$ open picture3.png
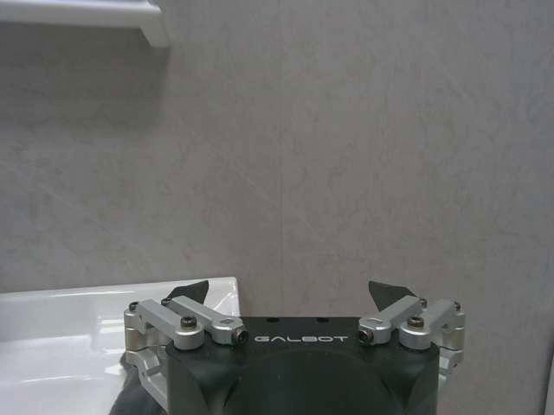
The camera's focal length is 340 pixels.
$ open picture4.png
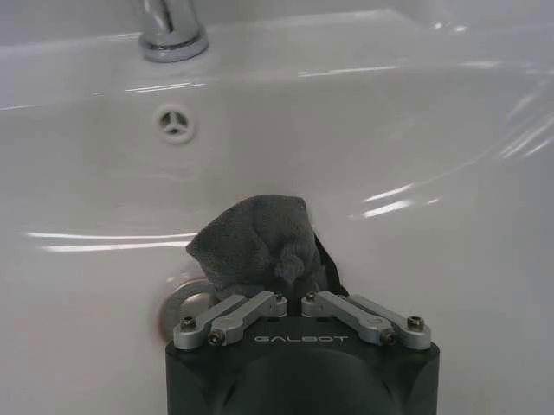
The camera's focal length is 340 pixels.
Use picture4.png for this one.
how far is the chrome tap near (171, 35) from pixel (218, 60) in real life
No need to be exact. Around 4 centimetres
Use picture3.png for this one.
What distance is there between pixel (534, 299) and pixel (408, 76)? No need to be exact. Around 54 centimetres
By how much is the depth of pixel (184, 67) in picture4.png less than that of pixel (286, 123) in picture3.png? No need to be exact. 31 centimetres
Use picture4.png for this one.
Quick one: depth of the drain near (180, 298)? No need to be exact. Around 25 centimetres
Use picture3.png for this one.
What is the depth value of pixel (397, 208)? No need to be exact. Around 61 centimetres
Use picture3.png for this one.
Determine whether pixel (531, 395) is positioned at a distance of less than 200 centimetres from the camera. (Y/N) Y
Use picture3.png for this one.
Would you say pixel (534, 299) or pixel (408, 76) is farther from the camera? Pixel (534, 299)
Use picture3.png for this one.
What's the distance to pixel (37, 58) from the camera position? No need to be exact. Around 47 centimetres
